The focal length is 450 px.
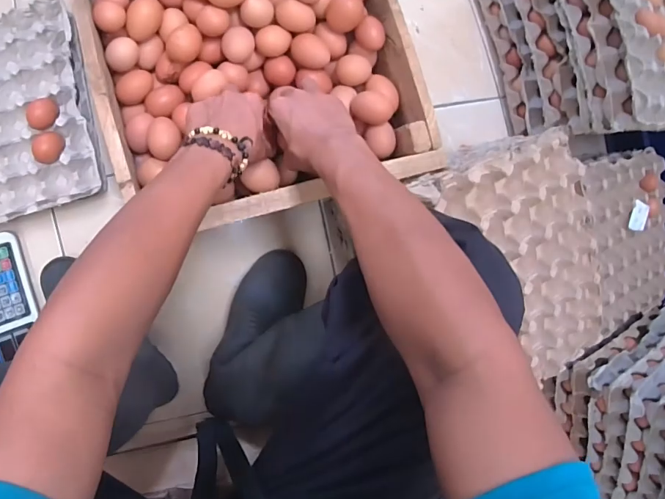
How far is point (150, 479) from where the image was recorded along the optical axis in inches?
19.65

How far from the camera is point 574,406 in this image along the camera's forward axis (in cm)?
70.4

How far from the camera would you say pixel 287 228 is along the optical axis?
682 millimetres

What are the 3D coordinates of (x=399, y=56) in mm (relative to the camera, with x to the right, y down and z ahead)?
(96, -239, 532)

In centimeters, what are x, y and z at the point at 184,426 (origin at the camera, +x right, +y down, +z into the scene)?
(-21.5, 27.5, 63.0)

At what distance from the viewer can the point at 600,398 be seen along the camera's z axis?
0.644m

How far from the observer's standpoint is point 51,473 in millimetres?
159

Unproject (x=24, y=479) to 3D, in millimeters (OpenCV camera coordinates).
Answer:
(-132, 108, 149)

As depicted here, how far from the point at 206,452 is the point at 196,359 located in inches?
8.66

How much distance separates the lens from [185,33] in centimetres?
48.2

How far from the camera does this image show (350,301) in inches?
15.04

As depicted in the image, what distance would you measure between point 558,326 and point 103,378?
558 millimetres

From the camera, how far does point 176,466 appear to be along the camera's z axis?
534mm

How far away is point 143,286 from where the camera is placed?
266 millimetres
